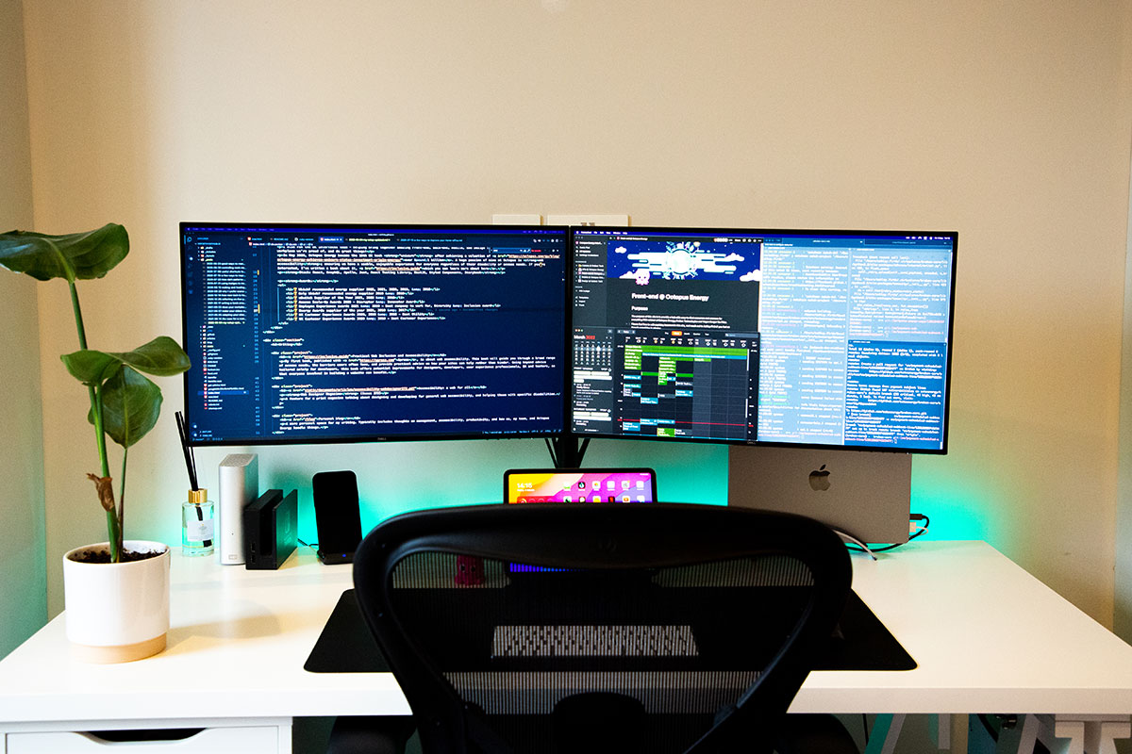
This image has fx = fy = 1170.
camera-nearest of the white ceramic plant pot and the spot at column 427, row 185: The white ceramic plant pot
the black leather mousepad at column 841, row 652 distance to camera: 5.3 ft
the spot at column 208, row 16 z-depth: 6.8 ft
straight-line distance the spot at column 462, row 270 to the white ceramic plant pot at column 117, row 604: 2.4 ft
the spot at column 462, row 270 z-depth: 6.3 ft
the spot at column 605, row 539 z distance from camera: 3.9 ft
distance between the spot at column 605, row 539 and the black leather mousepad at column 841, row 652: 1.9 ft
